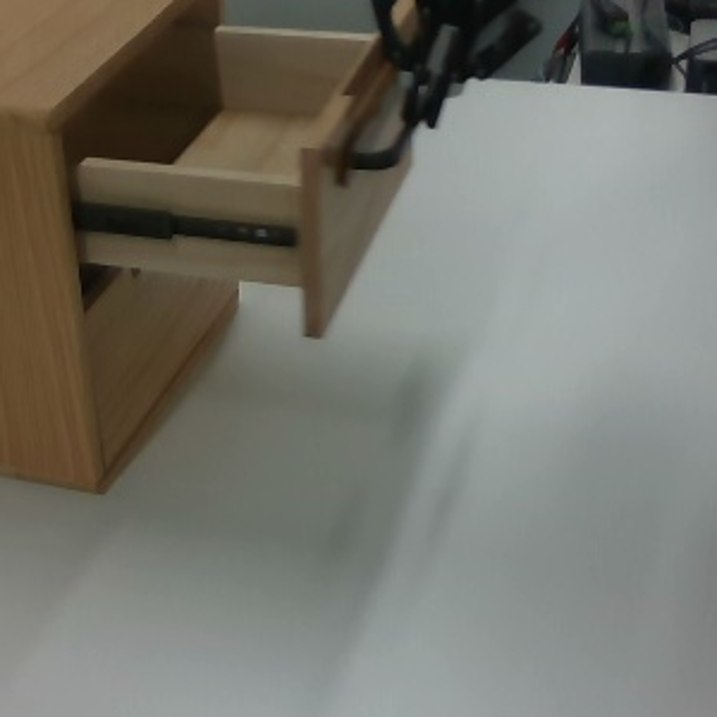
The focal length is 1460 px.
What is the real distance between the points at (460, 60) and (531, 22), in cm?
5.7
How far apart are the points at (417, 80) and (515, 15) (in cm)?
8.3
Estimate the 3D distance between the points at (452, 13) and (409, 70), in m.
0.052
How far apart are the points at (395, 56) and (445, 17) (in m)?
0.044
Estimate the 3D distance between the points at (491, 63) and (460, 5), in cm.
4.9
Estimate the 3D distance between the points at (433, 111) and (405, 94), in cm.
2.5
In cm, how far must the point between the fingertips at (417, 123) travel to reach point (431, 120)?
1.5
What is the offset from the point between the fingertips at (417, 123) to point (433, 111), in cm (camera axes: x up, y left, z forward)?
0.5, -1.0, -1.6
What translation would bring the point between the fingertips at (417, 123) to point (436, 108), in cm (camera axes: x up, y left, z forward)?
0.7, -1.2, -1.7
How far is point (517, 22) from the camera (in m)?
1.068
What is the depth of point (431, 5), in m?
1.051
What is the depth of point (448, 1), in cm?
104.6
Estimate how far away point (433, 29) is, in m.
1.059
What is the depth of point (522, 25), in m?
1.065
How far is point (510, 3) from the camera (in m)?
1.054
